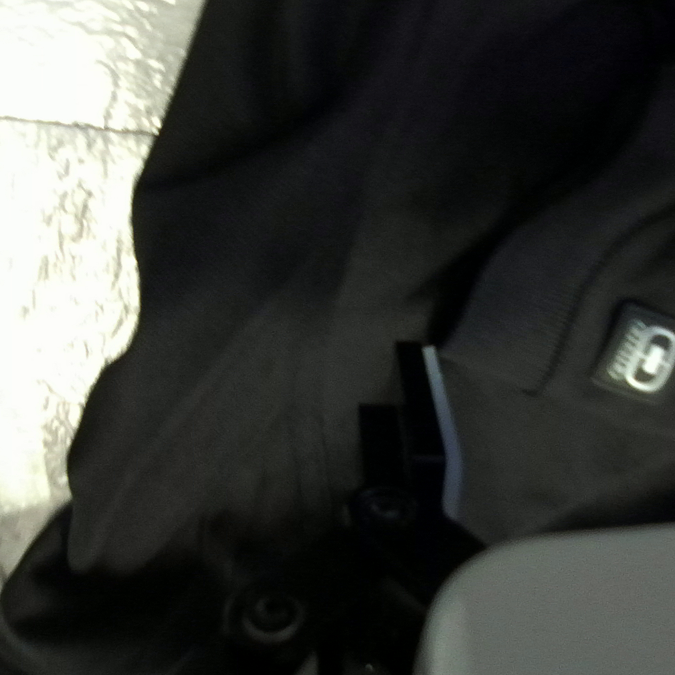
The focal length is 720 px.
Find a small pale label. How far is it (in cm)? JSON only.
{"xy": [645, 351], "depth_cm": 18.3}
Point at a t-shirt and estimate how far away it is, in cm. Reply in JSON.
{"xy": [247, 322], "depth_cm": 18.5}
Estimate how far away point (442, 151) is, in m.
0.161
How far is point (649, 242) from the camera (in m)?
0.171
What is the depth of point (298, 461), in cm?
21.1
